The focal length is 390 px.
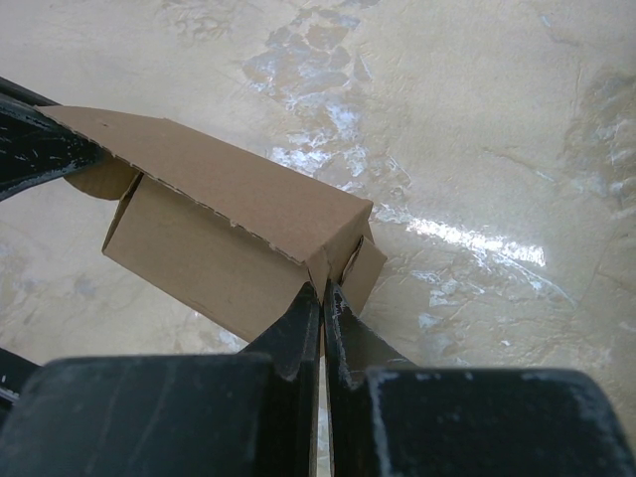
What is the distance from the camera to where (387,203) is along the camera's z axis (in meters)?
0.25

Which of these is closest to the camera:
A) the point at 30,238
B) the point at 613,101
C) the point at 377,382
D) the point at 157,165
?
the point at 377,382

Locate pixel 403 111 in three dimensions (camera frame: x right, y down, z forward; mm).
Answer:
(51, -87, 256)

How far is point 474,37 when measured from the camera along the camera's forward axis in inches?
9.85

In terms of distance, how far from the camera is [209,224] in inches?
6.51

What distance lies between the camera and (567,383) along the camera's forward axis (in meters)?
0.03

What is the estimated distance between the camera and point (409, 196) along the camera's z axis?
0.25 meters

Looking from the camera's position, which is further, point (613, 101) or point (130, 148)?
point (613, 101)

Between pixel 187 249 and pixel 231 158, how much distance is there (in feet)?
0.15

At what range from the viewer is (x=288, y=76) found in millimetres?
281

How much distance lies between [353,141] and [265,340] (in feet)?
0.65

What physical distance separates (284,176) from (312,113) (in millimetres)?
137

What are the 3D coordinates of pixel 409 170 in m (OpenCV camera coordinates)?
(0.054, -0.048, 0.251)

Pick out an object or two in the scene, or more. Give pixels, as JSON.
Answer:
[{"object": "box", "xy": [219, 224]}]

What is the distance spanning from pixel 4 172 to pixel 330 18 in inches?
9.06

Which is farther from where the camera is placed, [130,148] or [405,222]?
[405,222]

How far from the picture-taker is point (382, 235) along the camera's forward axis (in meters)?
0.25

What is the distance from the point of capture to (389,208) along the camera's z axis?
25.2 centimetres
